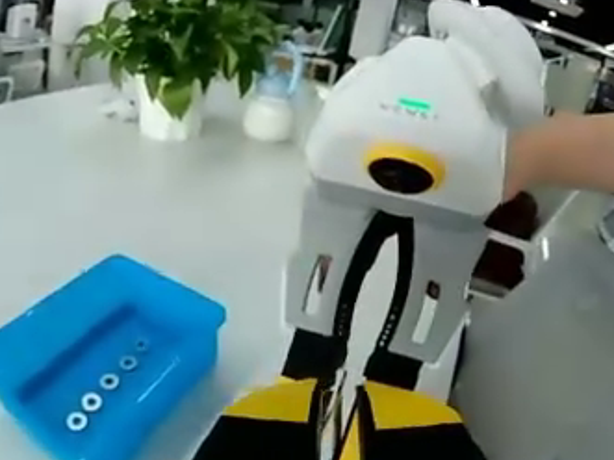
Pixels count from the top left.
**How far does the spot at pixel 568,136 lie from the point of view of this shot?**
0.216m.

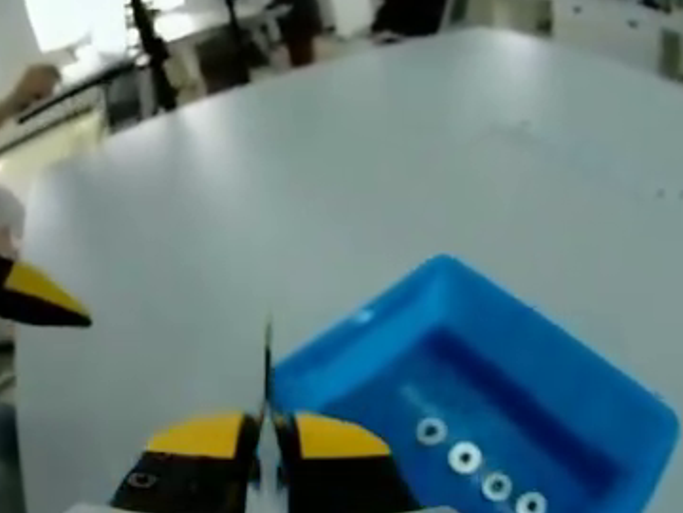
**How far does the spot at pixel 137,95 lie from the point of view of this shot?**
1.770m.

